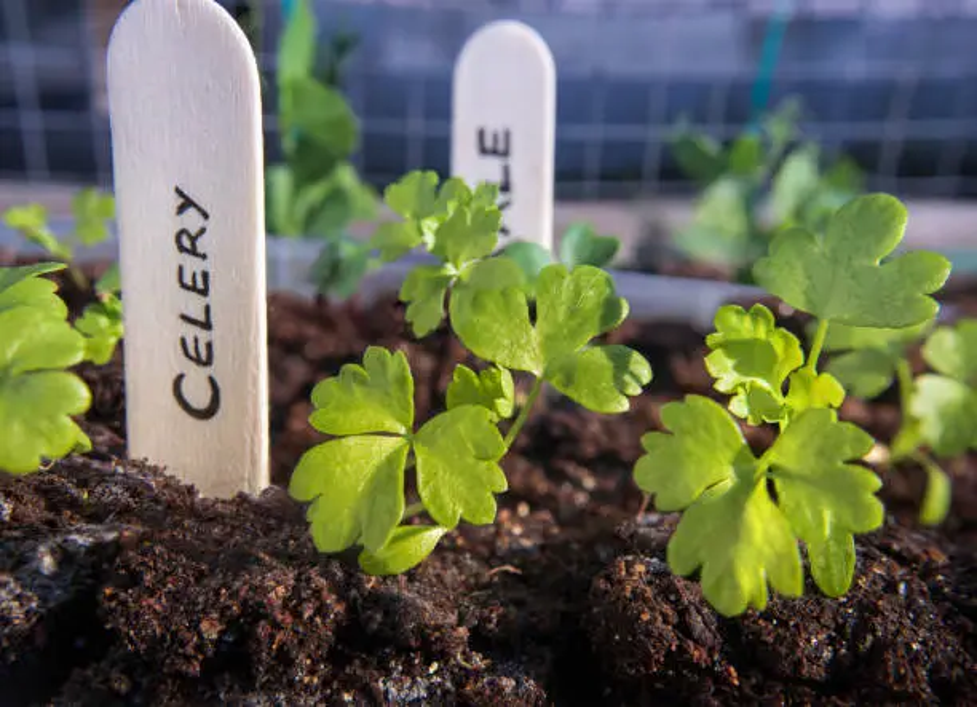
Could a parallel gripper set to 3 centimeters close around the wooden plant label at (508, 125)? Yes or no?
yes
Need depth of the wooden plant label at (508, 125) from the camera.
Measured from the camera, the wooden plant label at (508, 125) is 26.6 centimeters away.
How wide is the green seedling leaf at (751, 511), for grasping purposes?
The true width of the green seedling leaf at (751, 511) is 2.8 centimeters.
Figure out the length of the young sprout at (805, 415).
Taking its longest dimension, the young sprout at (805, 415) measures about 5.1 centimeters.
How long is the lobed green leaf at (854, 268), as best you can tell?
Along its longest axis, the lobed green leaf at (854, 268) measures 2.4 centimeters.
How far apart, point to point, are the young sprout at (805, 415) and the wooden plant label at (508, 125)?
The real-world distance between the young sprout at (805, 415) and the wooden plant label at (508, 125) is approximately 11.2 centimeters.
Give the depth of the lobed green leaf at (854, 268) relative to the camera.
The range from the camera to the lobed green leaf at (854, 268) is 18.7 centimeters.
